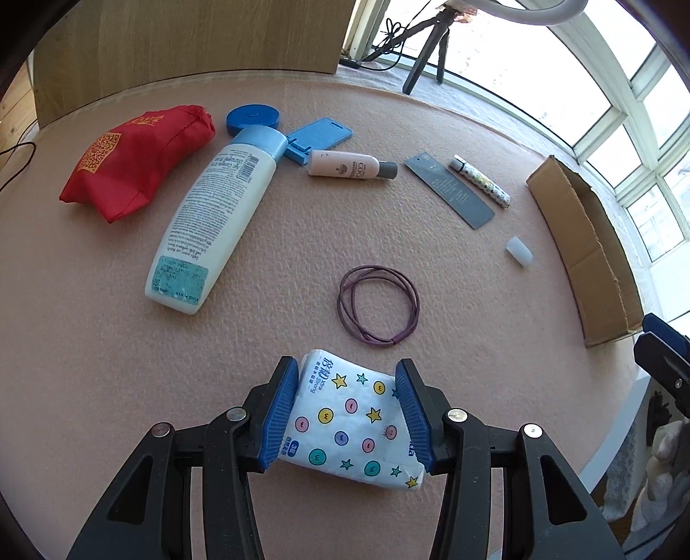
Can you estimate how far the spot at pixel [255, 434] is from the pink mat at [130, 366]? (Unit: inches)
Around 4.0in
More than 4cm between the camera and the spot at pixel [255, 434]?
Yes
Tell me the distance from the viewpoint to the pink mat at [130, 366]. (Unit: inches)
Around 4.2in
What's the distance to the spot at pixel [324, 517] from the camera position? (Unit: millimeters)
Around 105mm
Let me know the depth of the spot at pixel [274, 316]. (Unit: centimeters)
Around 14.3cm
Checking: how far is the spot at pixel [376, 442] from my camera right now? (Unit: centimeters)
Around 10.6cm
